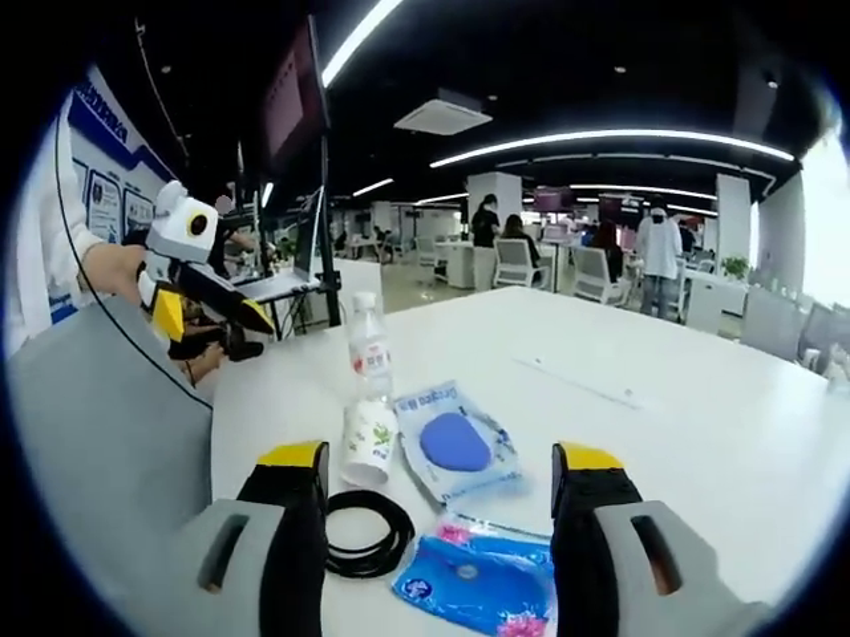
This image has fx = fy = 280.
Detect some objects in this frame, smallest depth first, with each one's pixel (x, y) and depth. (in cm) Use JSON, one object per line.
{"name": "white paper cup", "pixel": [371, 430], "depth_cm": 28.2}
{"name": "light blue plastic package", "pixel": [496, 463], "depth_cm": 29.0}
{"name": "blue oval object", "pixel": [449, 441], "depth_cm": 32.9}
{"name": "clear plastic bottle", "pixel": [369, 354], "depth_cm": 38.4}
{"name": "laptop", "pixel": [300, 276], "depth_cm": 74.6}
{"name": "white office chair", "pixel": [593, 280], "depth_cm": 243.1}
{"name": "black monitor", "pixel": [619, 210], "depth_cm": 261.2}
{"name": "white office chair", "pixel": [514, 264], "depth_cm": 303.1}
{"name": "white office chair", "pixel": [426, 260], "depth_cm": 534.2}

